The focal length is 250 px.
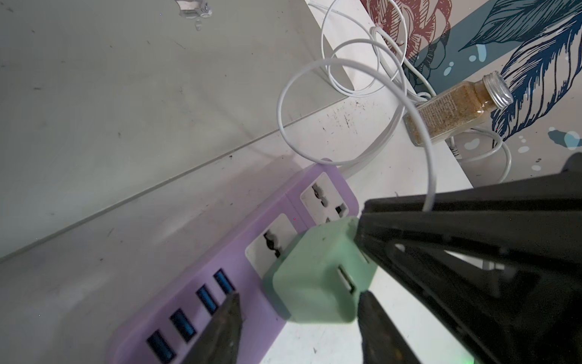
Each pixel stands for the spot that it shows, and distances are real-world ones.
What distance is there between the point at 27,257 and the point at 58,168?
0.035m

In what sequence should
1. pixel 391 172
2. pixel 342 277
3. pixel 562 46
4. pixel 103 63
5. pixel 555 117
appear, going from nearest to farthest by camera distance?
pixel 342 277, pixel 103 63, pixel 391 172, pixel 562 46, pixel 555 117

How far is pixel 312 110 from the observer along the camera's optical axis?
0.226 m

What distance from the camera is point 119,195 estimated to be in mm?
123

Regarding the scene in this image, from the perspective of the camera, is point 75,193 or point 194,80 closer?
point 75,193

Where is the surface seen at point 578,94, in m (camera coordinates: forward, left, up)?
(0.367, -0.440, 0.125)

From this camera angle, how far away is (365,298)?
91 mm

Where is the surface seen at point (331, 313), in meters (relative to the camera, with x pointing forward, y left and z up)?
(0.106, -0.016, -0.049)

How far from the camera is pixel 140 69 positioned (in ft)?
0.471

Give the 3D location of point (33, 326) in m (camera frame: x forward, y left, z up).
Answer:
(0.105, 0.100, -0.052)

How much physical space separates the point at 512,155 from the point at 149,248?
58.4 cm

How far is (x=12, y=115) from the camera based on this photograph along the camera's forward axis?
10.8cm

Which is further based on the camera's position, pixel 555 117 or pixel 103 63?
pixel 555 117

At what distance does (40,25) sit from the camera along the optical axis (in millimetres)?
121

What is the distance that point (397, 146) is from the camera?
0.325m

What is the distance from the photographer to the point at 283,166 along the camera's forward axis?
0.203 metres

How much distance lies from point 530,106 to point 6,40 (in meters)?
0.608

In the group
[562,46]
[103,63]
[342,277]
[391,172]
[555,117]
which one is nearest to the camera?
[342,277]

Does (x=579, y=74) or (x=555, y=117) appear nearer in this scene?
(x=579, y=74)

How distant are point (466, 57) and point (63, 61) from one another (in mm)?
537

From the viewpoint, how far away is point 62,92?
0.393ft

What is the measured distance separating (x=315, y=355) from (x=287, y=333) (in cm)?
2.6

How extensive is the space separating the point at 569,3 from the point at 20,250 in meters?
0.601
